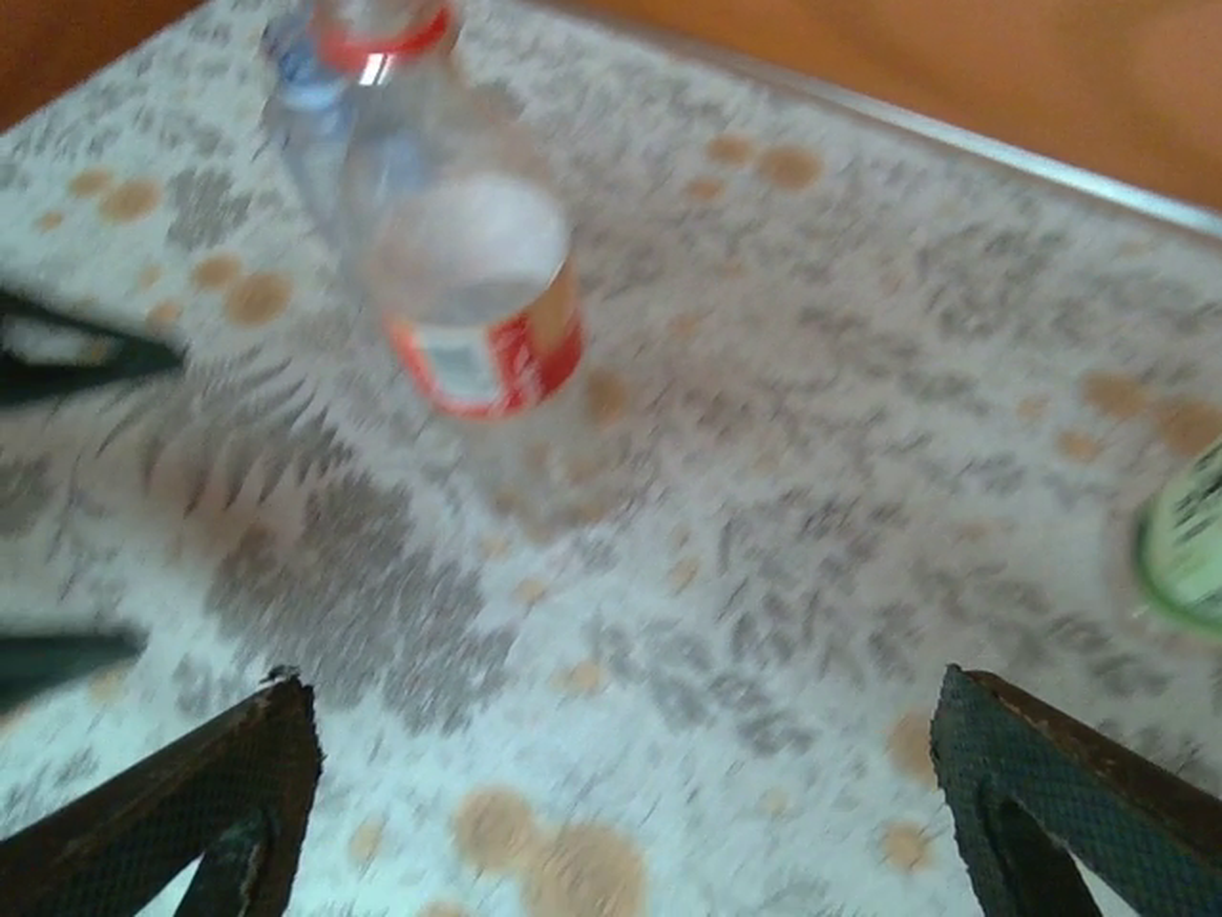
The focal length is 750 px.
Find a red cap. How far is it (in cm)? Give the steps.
Pixel: (346, 52)
Edges: (317, 45), (448, 33)
Size in pixels = sqrt((448 - 317)^2 + (45 - 33)^2) = 132 px
Physical size: about 2.8 cm
Distance from the camera = focal length * physical size / size in pixels = 750 * 2.8 / 132 = 15.9 cm
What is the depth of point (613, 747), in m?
0.300
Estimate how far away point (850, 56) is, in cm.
49.5
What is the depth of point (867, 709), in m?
0.299
